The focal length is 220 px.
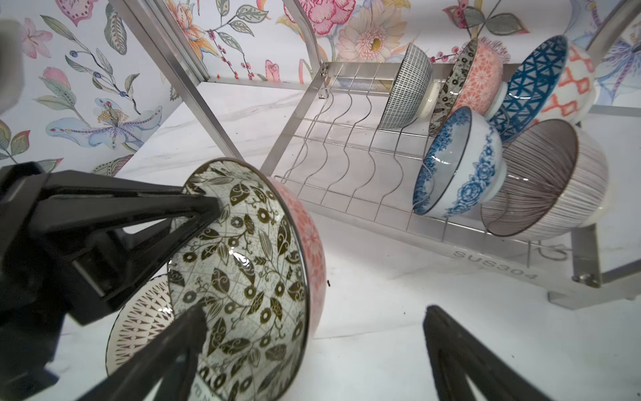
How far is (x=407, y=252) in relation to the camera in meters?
0.29

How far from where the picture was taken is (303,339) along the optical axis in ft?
0.29

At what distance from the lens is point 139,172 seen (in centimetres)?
52.8

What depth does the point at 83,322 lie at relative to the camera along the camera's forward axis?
12.1 centimetres

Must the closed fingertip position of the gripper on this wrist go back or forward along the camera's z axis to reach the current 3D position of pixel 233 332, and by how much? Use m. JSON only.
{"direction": "forward", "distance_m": 0.055}

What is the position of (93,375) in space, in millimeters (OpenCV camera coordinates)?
(-304, 242, 311)

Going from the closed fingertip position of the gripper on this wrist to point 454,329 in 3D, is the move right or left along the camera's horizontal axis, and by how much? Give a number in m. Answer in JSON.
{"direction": "right", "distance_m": 0.049}

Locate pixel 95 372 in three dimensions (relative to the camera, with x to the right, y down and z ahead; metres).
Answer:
(-0.301, 0.240, 0.312)

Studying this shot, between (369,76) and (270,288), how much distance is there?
0.40 metres

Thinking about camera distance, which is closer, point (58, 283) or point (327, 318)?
point (58, 283)

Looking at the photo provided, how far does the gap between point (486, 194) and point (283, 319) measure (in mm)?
212

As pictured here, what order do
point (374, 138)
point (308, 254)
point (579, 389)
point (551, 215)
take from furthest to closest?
point (374, 138) → point (579, 389) → point (551, 215) → point (308, 254)

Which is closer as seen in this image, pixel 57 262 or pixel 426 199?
pixel 57 262

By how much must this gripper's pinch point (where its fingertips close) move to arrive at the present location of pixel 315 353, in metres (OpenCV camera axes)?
(0.006, 0.128, 0.166)

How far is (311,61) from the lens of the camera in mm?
436

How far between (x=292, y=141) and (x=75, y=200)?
36.6cm

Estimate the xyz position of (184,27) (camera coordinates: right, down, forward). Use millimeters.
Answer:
(-351, -417, 616)

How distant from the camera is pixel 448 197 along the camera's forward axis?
20.9 centimetres

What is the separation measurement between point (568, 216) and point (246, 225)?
251mm

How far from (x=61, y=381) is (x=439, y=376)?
1.639 ft

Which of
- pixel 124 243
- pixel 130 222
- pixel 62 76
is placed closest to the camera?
pixel 130 222

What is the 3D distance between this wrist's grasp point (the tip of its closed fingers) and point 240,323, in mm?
85

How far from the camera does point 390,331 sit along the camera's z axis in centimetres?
25.4

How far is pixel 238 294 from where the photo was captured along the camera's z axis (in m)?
0.17

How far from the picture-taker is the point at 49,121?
478 millimetres

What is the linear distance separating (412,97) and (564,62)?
0.14m
